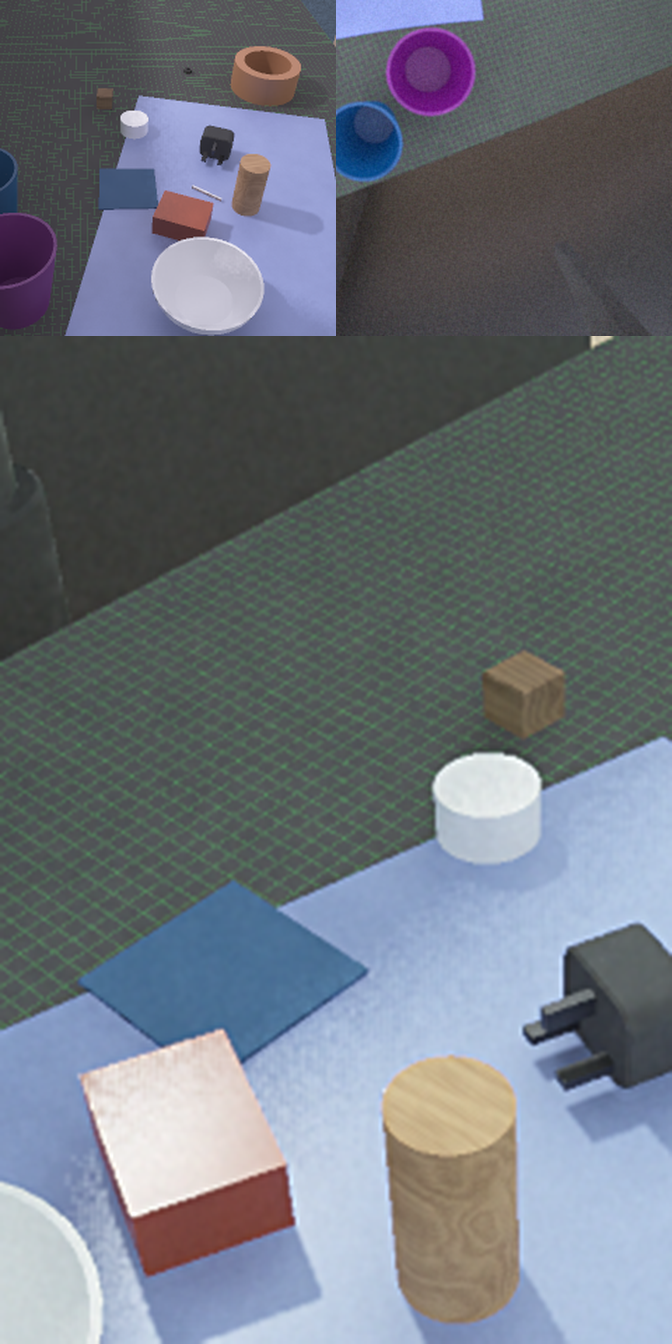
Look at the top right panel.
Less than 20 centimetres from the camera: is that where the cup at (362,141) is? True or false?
false
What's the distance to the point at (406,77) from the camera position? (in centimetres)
It's roughly 34.6 centimetres from the lens.
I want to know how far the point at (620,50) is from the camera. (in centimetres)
I'd say 42.4 centimetres.
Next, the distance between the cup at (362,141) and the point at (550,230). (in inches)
Close to 12.3 inches.
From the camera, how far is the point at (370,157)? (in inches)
It's 12.9 inches away.
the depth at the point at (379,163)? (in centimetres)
Approximately 31.2 centimetres.
